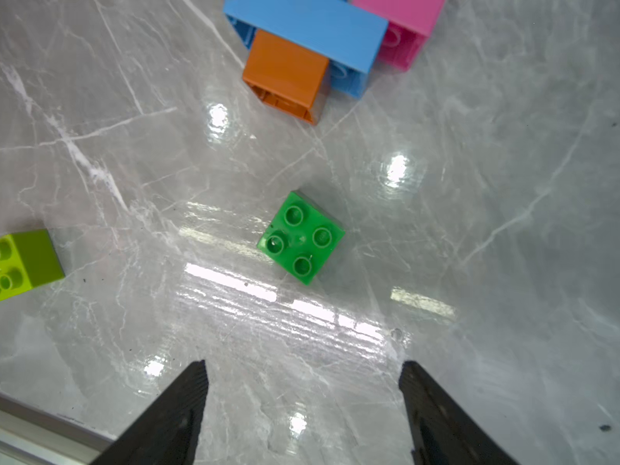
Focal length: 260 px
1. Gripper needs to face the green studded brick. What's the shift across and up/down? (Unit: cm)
0.3 cm left / 2.7 cm up.
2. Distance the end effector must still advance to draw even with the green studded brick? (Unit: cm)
About 4.7 cm.
